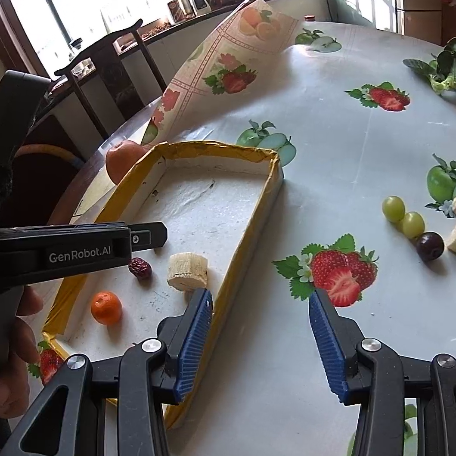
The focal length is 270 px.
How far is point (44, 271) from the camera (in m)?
0.08
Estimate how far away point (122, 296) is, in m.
0.26
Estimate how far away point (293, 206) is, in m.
0.28
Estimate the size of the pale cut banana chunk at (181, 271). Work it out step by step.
Real size ~ 3.7 cm
Endpoints: (167, 271), (207, 272)
Size in pixels = sqrt((207 - 167)**2 + (272 - 271)**2) = 40 px
